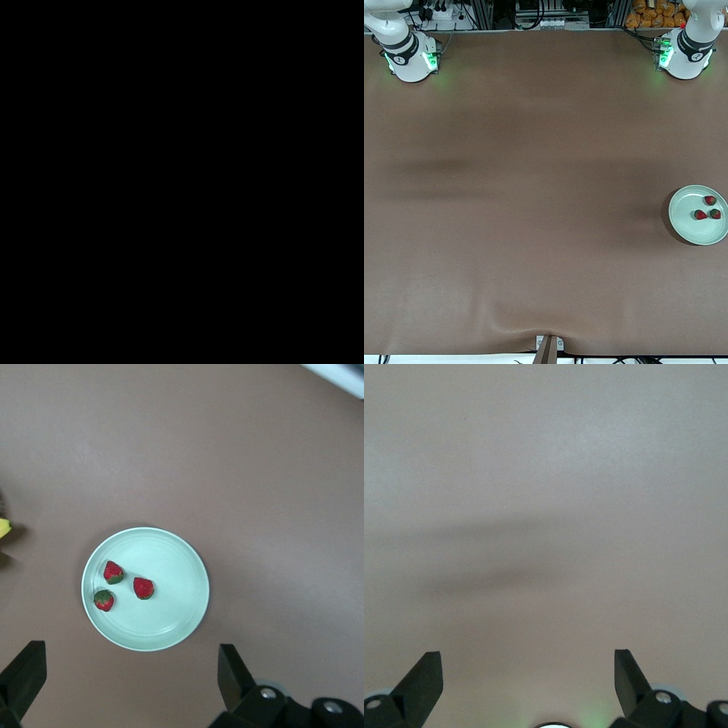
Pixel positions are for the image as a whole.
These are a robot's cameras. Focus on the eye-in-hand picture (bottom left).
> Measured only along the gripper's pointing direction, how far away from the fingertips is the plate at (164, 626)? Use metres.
approx. 0.309 m
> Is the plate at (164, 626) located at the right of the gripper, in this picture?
yes
